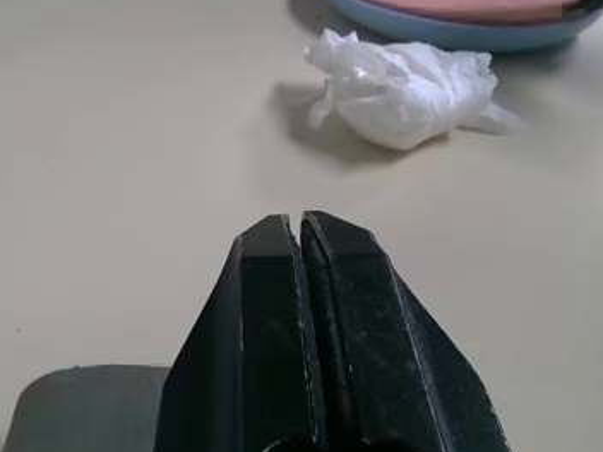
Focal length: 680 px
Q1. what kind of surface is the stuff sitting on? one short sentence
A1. It's a plain, smooth, off-white surface.

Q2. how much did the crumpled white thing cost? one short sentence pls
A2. I can't tell its cost from a photo.

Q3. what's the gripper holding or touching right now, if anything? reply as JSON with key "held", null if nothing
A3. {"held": null}

Q4. Of the two, the spot at column 411, row 47 and the light blue plate at column 439, row 26, which is closest to the camera?
A4. the spot at column 411, row 47

Q5. Which of the two, the spot at column 441, row 199 or the spot at column 585, row 76, is further from the camera?
A5. the spot at column 585, row 76

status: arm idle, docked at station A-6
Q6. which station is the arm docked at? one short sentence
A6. The arm is docked at station A-6.

Q7. In the actual world, the spot at column 441, row 199 is how far from the light blue plate at column 439, row 26, in cm?
A7. 14.4 cm

Q8. Find the distance between the spot at column 374, row 96 and the camera. Report lengths in cm.
A8. 29.6 cm

